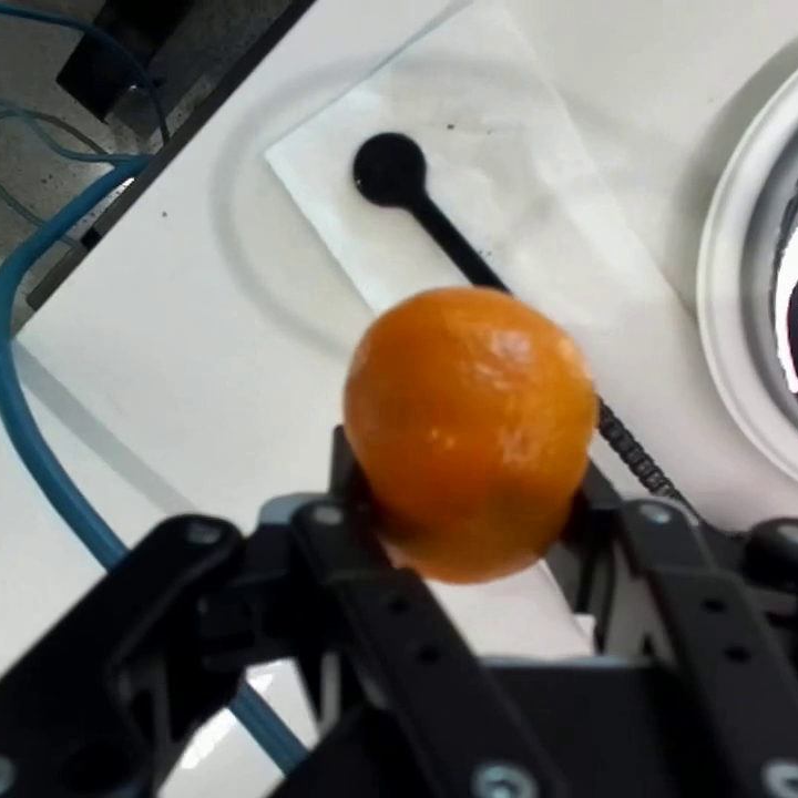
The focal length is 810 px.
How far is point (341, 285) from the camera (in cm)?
25.3
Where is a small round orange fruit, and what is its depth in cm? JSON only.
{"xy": [470, 432], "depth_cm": 13.7}
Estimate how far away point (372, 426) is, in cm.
14.6
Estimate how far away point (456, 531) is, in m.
0.141
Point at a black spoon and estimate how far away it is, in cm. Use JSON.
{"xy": [391, 171], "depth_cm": 24.1}
